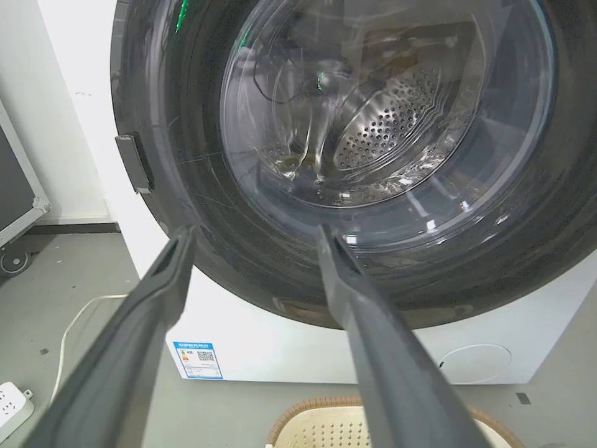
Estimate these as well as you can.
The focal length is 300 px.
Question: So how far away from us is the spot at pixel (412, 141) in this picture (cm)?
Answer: From the viewpoint of this photo, the spot at pixel (412, 141) is 37.1 centimeters away.

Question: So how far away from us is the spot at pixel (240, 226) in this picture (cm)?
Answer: From the viewpoint of this photo, the spot at pixel (240, 226) is 34.6 centimeters away.

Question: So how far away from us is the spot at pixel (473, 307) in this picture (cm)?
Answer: From the viewpoint of this photo, the spot at pixel (473, 307) is 35.5 centimeters away.

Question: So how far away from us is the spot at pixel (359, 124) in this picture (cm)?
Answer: From the viewpoint of this photo, the spot at pixel (359, 124) is 36.4 centimeters away.

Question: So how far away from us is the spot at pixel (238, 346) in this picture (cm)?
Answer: From the viewpoint of this photo, the spot at pixel (238, 346) is 48.0 centimeters away.

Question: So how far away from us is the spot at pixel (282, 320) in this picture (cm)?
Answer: From the viewpoint of this photo, the spot at pixel (282, 320) is 44.4 centimeters away.

